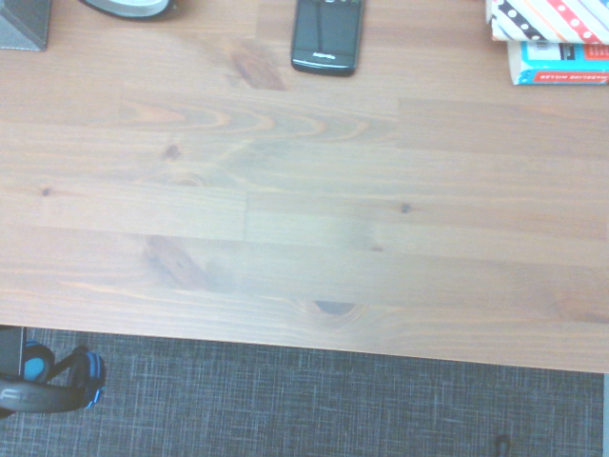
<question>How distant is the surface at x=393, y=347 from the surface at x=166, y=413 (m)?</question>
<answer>1.000 metres.</answer>
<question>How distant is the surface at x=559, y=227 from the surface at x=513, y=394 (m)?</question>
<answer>0.942 metres.</answer>
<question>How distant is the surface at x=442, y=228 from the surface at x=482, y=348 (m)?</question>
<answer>0.105 metres.</answer>
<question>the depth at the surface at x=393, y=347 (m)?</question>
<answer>0.487 metres.</answer>
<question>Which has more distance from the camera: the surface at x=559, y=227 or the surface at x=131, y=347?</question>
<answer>The surface at x=131, y=347.</answer>
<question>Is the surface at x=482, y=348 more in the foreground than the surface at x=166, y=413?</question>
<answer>Yes.</answer>
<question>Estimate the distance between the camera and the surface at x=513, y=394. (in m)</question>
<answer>1.317 metres.</answer>
